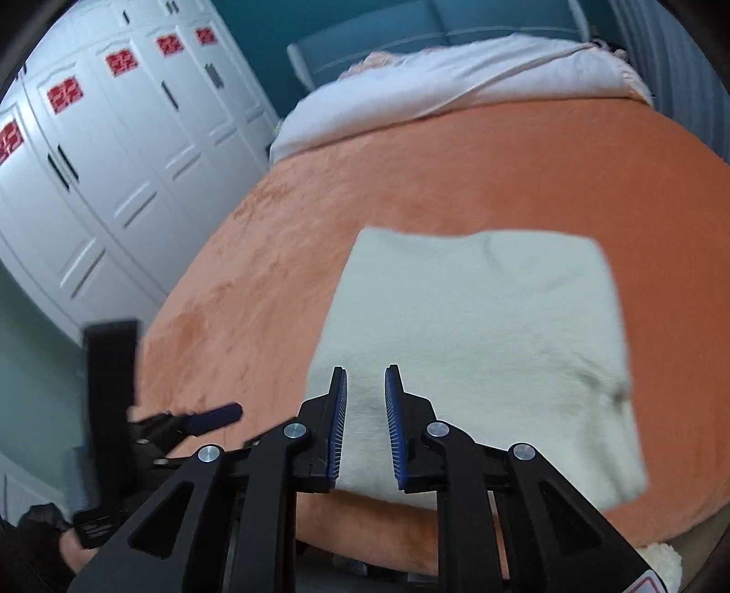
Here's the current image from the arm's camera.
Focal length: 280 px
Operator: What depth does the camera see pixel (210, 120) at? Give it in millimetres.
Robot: 1207 millimetres
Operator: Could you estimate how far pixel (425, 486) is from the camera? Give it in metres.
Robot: 0.065 metres
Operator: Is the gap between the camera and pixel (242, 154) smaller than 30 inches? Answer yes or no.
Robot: no
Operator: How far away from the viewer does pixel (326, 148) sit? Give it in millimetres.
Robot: 829 millimetres
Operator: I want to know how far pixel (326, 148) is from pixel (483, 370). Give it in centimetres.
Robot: 89.4 centimetres
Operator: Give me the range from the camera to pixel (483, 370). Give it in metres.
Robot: 0.179 metres
